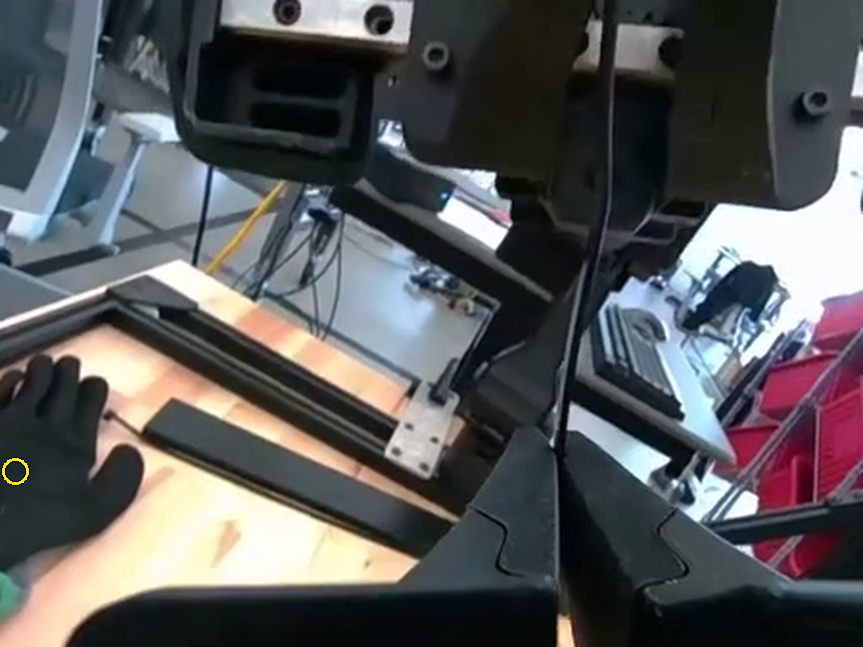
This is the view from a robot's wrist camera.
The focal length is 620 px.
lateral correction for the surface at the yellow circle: left
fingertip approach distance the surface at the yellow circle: 232 millimetres
